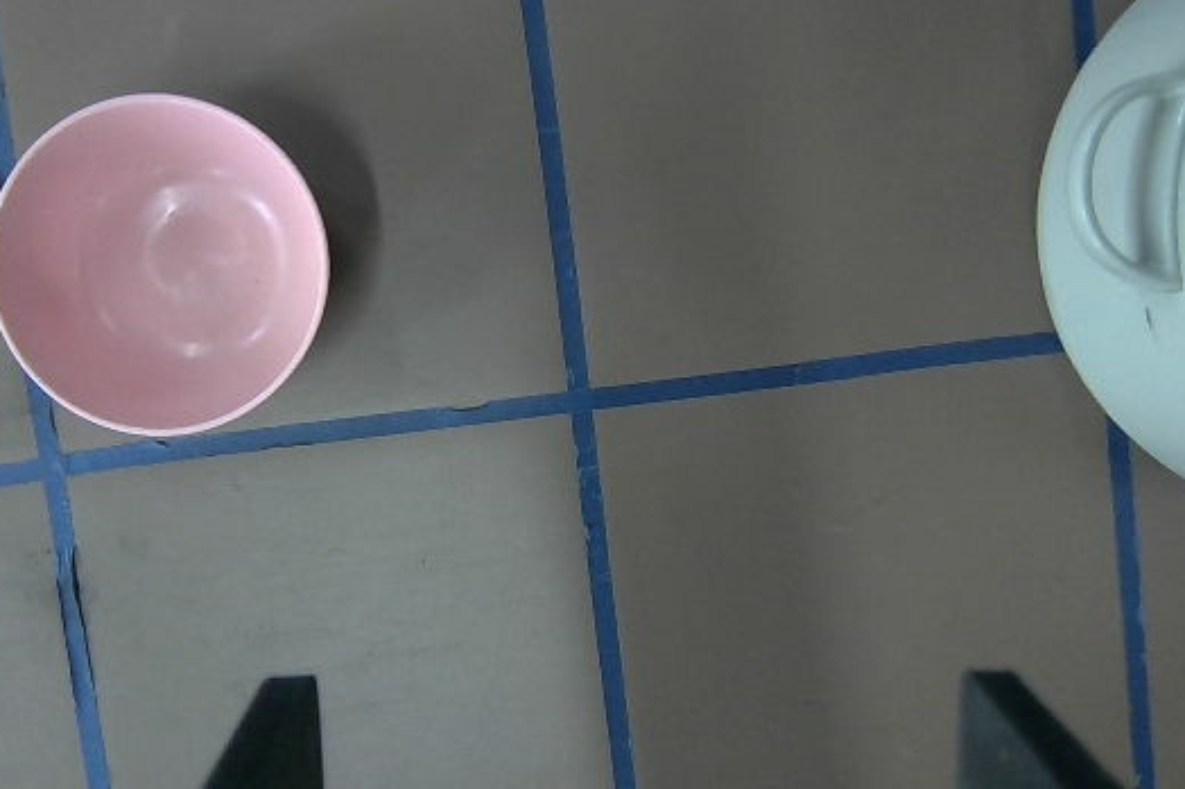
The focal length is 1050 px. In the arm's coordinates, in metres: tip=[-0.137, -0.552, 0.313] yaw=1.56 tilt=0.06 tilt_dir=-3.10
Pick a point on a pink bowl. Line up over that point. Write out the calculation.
Pink bowl: pixel (154, 238)
Going straight down, the gripper lands at: (581, 415)
Error right in the image ≈ -0.186 m
Error up in the image ≈ 0.082 m
Image right, in the arm's axes = (cos(yaw), sin(yaw)) = (cos(1.56), sin(1.56)) = (0.011, 1.000)
Image up, in the arm's axes = (-sin(yaw), cos(yaw)) = (-1.000, 0.011)
Move = error right * image right + error up * image up = -0.186 * (0.011, 1.000) + 0.082 * (-1.000, 0.011) = (-0.084, -0.185) m
Goal = tip + move = (-0.137, -0.552) + (-0.084, -0.185) = (-0.221, -0.737) m
Distance to move = sqrt((-0.084)^2 + (-0.185)^2) = 0.203 m
Lined up before moving (within 0.02 m)? 0.203 >= 0.02, so no
